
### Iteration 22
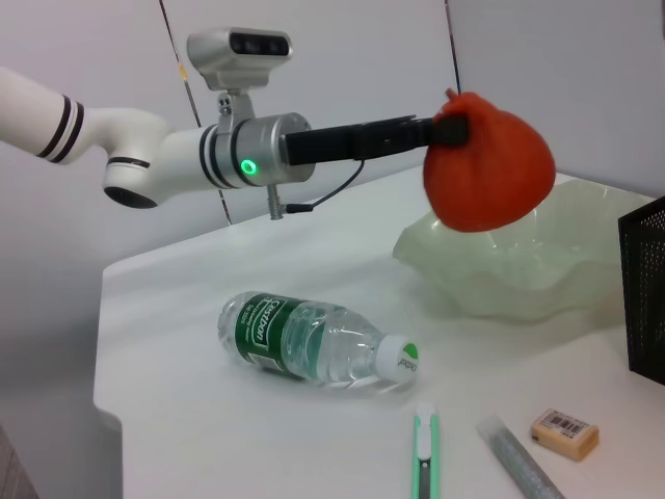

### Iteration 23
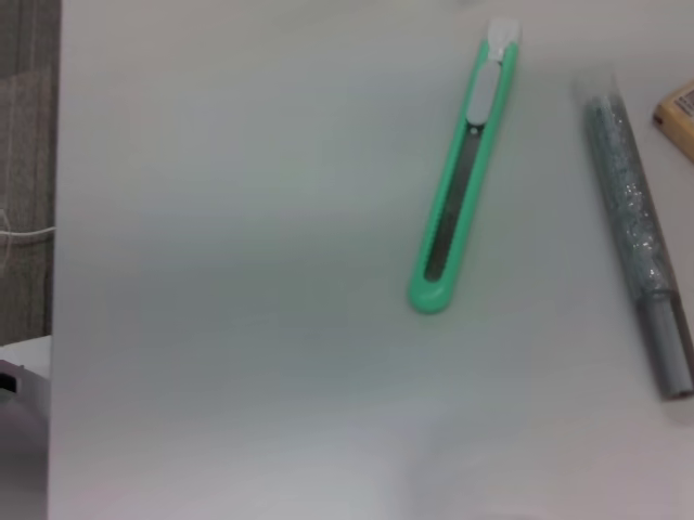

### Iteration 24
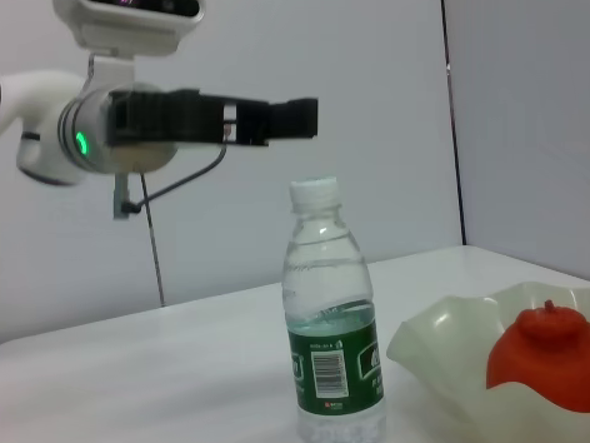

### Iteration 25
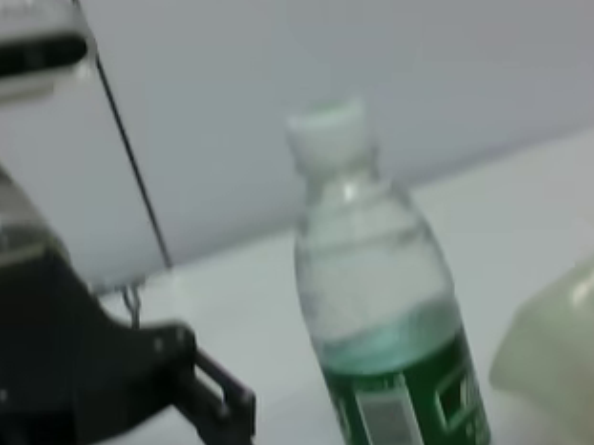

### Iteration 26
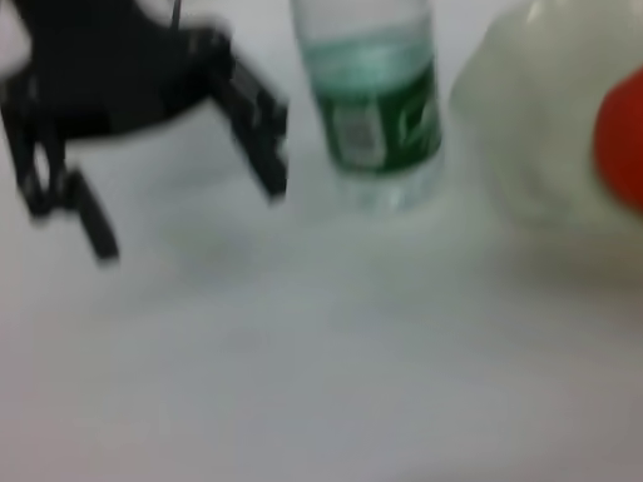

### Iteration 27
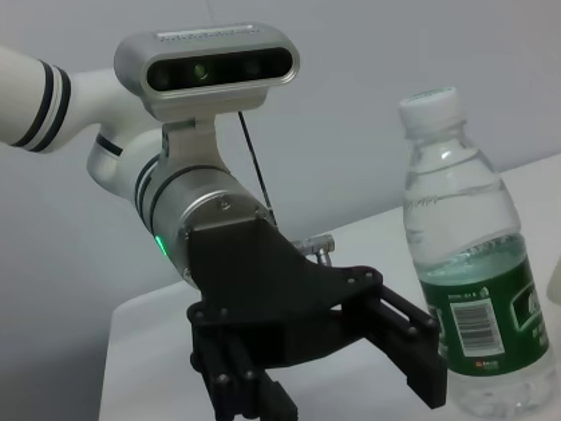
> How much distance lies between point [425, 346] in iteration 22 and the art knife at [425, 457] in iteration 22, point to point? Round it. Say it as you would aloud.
fourteen centimetres
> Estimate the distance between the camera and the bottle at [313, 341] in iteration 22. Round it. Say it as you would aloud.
forty-seven centimetres
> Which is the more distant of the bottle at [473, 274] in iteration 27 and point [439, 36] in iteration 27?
point [439, 36] in iteration 27
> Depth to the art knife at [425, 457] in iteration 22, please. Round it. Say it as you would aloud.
thirty-seven centimetres
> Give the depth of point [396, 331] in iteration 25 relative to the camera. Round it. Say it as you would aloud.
forty-three centimetres
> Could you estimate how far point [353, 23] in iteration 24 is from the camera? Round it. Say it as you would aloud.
ninety-three centimetres
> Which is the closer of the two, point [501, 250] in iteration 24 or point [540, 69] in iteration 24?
point [540, 69] in iteration 24
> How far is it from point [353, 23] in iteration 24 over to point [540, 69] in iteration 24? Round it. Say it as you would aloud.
twenty-four centimetres
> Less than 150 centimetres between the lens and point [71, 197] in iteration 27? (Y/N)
Y
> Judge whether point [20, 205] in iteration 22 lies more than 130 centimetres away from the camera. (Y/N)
N
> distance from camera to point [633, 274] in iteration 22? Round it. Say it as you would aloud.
thirty-nine centimetres
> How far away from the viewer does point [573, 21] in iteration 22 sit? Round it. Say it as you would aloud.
seventy-two centimetres
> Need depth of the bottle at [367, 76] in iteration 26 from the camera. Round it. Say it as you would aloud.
thirty-two centimetres
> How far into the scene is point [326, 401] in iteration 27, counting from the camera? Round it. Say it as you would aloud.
fifty-two centimetres
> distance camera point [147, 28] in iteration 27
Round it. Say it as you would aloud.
eighty-three centimetres
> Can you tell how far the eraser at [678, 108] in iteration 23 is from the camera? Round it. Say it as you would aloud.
twenty-four centimetres
